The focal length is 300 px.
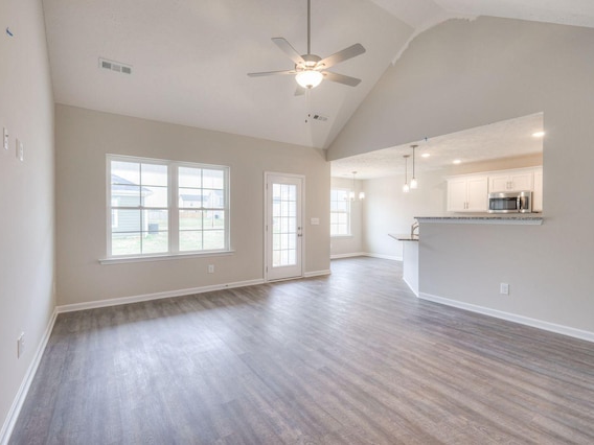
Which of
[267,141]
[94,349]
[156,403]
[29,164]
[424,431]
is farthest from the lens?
[267,141]

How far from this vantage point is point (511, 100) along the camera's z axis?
11.8 feet

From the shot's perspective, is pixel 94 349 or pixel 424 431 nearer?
pixel 424 431

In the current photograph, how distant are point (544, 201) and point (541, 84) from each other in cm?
133

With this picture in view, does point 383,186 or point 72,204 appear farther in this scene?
point 383,186

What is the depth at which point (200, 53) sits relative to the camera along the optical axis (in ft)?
12.7

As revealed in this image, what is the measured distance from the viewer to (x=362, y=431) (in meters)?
1.83

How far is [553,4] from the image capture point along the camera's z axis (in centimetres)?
262

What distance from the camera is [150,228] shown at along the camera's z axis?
4779 millimetres

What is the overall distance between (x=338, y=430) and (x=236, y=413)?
26.9 inches

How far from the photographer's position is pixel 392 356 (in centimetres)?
279

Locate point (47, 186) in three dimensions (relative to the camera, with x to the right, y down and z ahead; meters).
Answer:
(-2.77, -0.40, 3.43)

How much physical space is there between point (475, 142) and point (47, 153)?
578cm

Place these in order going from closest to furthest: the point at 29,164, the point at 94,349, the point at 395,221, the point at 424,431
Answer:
the point at 424,431
the point at 29,164
the point at 94,349
the point at 395,221

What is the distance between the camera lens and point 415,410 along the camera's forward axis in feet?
6.65

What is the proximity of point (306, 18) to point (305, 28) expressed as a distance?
16 centimetres

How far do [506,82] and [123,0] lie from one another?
4.40 metres

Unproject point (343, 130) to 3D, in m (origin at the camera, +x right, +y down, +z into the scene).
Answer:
(0.95, -1.88, 6.11)

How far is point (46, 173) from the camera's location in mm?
3368

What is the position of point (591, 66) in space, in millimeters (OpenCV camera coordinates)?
(3022, -1603, 3023)

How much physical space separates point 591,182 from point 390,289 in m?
3.04

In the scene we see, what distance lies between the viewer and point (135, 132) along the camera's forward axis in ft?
15.0

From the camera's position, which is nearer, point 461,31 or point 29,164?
point 29,164
